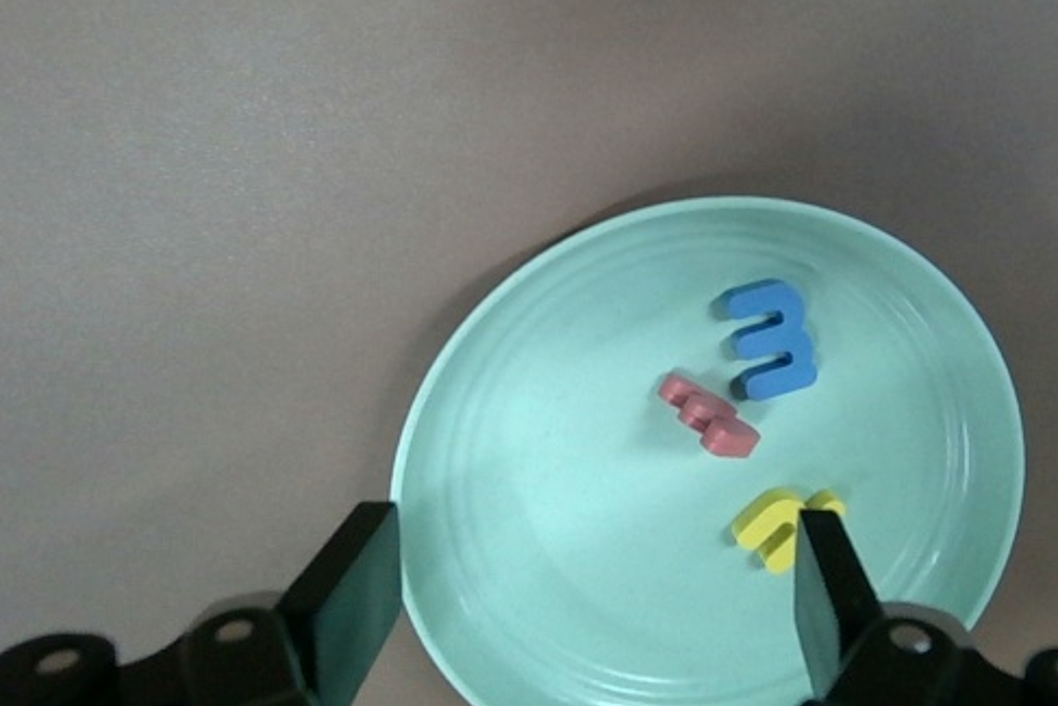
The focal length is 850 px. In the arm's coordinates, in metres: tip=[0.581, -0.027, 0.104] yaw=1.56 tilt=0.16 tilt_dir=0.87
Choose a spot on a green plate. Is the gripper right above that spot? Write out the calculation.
Green plate: at (581, 368)
Going straight down, the gripper lands at: (578, 379)
Gap right in the picture ~ 0.001 m
Gap up in the picture ~ 0.003 m
Picture right, in the arm's axes = (cos(yaw), sin(yaw)) = (cos(1.56), sin(1.56)) = (0.011, 1.000)
Picture up, in the arm's axes = (-sin(yaw), cos(yaw)) = (-1.000, 0.011)
Move = gap right * picture right + gap up * picture up = 0.001 * (0.011, 1.000) + 0.003 * (-1.000, 0.011) = (-0.003, 0.001) m
Target = tip + move = (0.581, -0.027) + (-0.003, 0.001) = (0.578, -0.026) m
Length of the move = sqrt((-0.003)**2 + 0.001**2) = 0.003 m
Lined up (within 0.02 m)? 0.003 < 0.02, so yes
